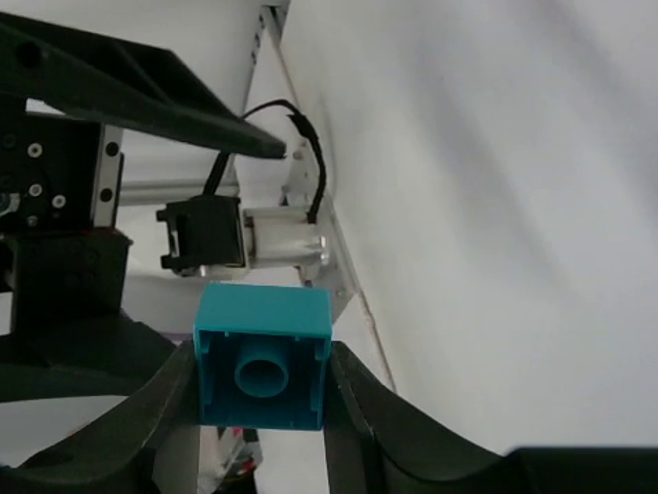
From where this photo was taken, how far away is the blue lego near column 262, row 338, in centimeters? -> 12.9 centimeters
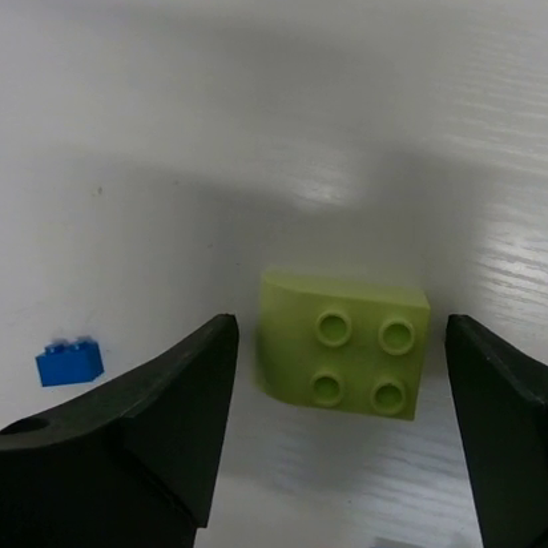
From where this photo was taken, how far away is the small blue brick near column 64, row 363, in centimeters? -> 15.5 centimeters
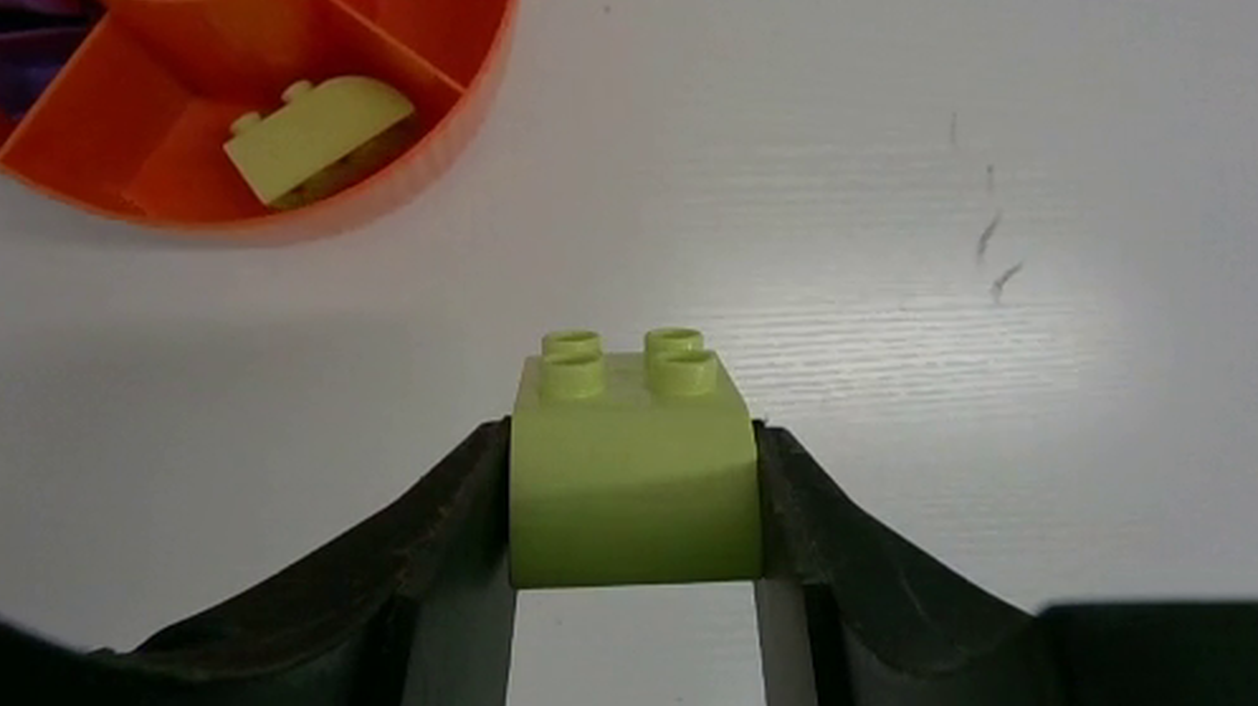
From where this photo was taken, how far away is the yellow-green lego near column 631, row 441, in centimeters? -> 13.5 centimeters
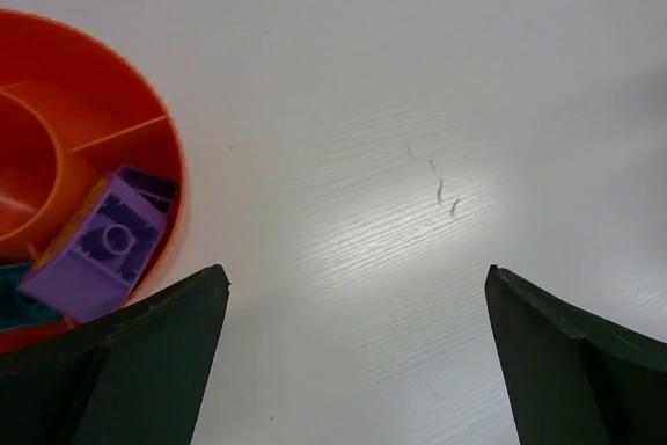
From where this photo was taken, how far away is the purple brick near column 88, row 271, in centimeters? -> 17.7 centimeters
